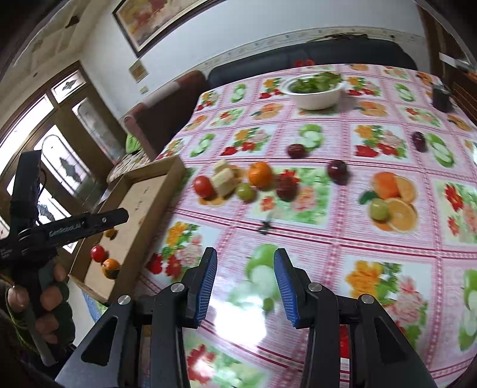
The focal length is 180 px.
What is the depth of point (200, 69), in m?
1.563
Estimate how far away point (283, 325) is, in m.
0.131
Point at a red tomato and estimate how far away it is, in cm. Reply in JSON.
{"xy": [202, 186], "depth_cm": 26.8}
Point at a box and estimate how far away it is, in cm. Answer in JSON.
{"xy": [145, 190], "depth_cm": 37.4}
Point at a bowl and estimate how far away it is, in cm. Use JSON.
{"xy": [322, 100], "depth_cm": 29.5}
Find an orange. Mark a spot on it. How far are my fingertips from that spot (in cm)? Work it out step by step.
Where the fingertips would meet: at (244, 256), depth ≈ 12.9 cm
Orange: at (261, 174), depth ≈ 23.4 cm
Ahead = object depth − fingertip depth = 23.4 − 12.9 = 10.5 cm
Right of the fingertips ≈ 2.2 cm
Down from the fingertips ≈ -7.7 cm
Straight-line distance = √(ahead² + right² + down²) = √(10.5² + 2.2² + (-7.7)²) = 13.2 cm
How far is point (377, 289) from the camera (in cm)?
11.6
